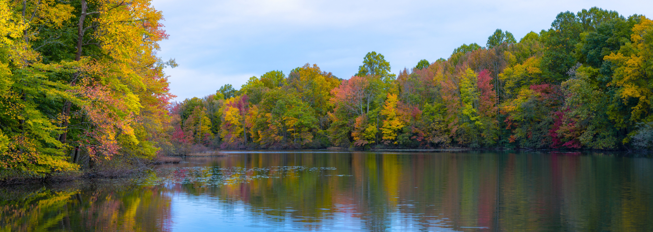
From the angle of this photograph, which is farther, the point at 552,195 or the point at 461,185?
the point at 461,185

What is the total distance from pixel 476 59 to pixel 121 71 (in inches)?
2587

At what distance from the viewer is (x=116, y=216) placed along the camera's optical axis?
12055mm

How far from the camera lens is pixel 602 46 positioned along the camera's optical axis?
48.6 m

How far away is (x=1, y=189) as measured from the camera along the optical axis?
17.6 meters

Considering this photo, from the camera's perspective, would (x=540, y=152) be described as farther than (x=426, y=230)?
Yes

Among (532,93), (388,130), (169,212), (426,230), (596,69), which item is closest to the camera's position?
(426,230)

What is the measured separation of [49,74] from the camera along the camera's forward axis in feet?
60.5

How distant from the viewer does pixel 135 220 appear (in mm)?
11516

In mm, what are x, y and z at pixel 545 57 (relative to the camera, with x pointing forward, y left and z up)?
(59094, -28366, 7566)

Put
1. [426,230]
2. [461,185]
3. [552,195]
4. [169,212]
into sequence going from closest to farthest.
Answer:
[426,230] < [169,212] < [552,195] < [461,185]

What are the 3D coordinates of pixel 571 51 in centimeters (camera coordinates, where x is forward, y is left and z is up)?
(5553, -2977, 779)

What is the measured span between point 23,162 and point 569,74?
53.0m

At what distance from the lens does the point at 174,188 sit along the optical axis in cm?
1841

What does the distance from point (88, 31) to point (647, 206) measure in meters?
23.1

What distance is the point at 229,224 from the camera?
11.1m

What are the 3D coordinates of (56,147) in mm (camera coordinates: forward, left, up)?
(19547, 11557, -1346)

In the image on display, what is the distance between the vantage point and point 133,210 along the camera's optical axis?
42.5 feet

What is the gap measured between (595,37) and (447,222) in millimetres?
46810

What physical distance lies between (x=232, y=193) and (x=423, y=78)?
65.0 meters

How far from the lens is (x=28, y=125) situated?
17.8 metres

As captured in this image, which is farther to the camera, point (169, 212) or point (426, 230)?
point (169, 212)

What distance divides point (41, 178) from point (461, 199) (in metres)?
17.8
